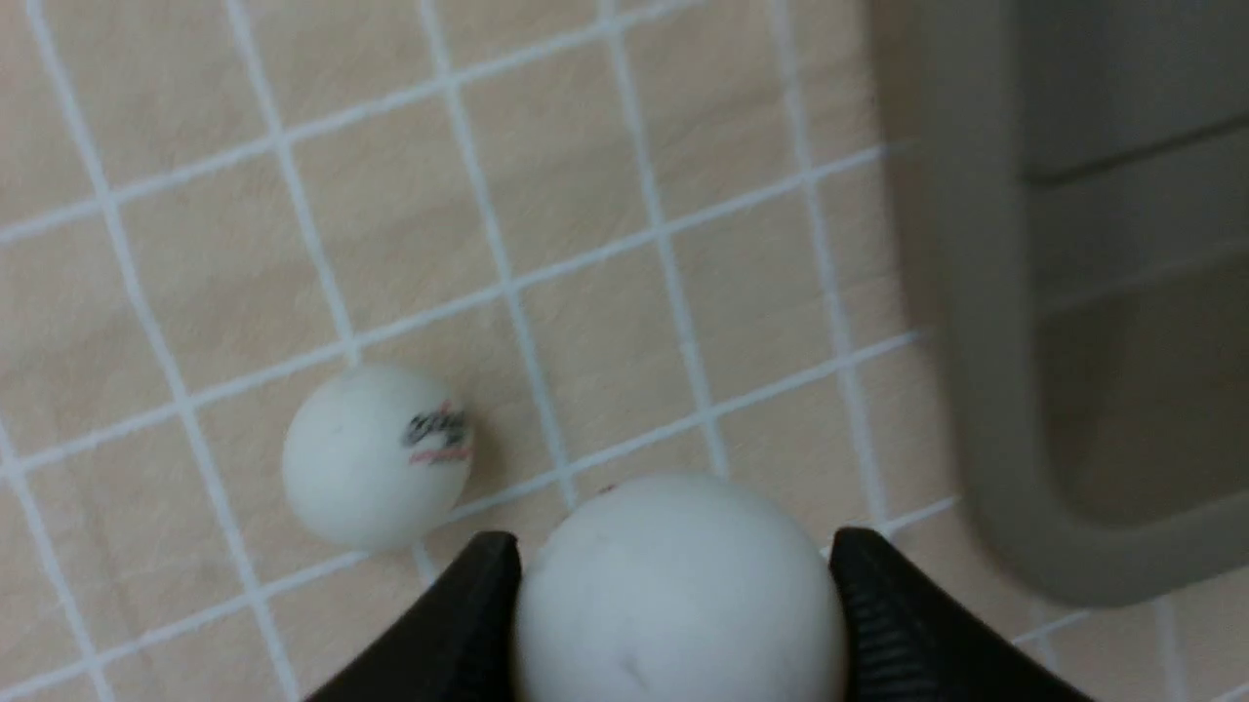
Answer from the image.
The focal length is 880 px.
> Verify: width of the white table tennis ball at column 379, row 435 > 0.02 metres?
yes
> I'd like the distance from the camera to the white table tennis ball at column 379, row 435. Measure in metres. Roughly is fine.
approximately 0.19 metres
